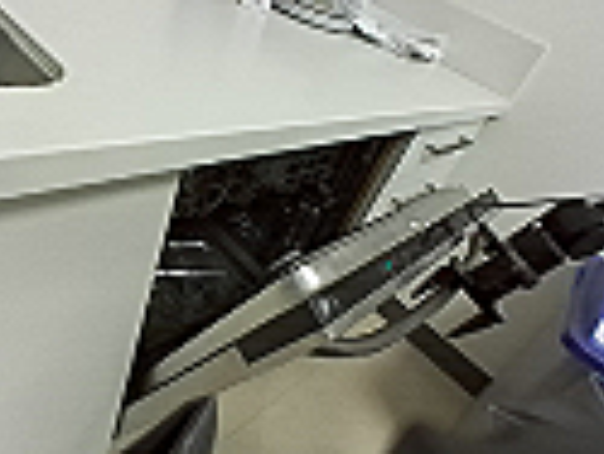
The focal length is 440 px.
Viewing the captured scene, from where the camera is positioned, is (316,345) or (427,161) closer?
(316,345)

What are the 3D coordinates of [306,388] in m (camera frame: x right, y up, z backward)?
(0.014, -0.500, -1.360)

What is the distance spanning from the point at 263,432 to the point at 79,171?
40.43 inches

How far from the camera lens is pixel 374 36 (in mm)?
1173

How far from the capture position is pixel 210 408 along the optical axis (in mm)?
110

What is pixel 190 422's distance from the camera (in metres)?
0.102

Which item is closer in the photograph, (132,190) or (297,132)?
(132,190)

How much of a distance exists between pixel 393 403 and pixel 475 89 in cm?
99.2

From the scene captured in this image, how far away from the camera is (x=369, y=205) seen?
105.5 centimetres

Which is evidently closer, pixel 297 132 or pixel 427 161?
pixel 297 132

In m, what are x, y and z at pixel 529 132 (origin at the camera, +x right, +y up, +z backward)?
(0.644, 0.269, -1.293)

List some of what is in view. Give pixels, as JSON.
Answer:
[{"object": "bar handle", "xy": [388, 335]}]

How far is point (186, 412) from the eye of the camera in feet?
0.343

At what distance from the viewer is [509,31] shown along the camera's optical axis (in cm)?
125.1

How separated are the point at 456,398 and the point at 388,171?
3.282ft

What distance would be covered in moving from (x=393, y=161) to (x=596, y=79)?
25.54 inches

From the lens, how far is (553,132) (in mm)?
1262

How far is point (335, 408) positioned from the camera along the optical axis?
1346 mm
